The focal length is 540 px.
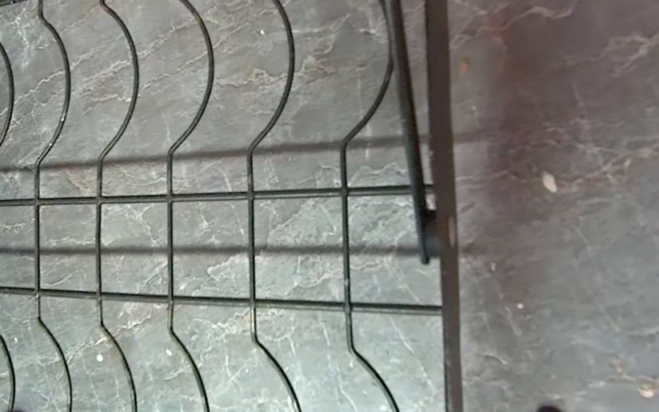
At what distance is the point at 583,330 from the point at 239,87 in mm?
149

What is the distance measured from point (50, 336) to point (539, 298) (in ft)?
0.704

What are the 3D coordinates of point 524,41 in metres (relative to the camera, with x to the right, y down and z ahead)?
(0.066, -0.054, 0.190)

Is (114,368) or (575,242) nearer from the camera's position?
(575,242)

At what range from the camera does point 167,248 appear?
23.5 centimetres

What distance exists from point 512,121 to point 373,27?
0.195 ft

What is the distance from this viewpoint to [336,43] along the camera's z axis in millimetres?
209

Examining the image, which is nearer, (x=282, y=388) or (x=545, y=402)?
(x=545, y=402)

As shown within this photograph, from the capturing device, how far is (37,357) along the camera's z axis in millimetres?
259

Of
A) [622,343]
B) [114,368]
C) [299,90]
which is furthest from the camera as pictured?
[114,368]

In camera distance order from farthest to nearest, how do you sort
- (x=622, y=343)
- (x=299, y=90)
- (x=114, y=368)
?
(x=114, y=368)
(x=299, y=90)
(x=622, y=343)

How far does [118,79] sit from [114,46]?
0.015 m

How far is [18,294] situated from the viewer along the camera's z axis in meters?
0.260

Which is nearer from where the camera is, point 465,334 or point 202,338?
point 465,334

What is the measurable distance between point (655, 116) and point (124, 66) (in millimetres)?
209

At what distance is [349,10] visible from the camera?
20.7cm

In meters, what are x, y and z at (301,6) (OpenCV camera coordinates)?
(-0.012, -0.076, 0.212)

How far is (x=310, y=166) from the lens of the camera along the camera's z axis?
0.701 ft

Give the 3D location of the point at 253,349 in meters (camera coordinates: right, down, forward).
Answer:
(-0.032, 0.053, 0.224)

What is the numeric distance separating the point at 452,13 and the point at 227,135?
100 mm

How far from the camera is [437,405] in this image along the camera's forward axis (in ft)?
0.668

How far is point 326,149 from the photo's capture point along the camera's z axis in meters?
0.212

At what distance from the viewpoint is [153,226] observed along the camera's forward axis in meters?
0.237
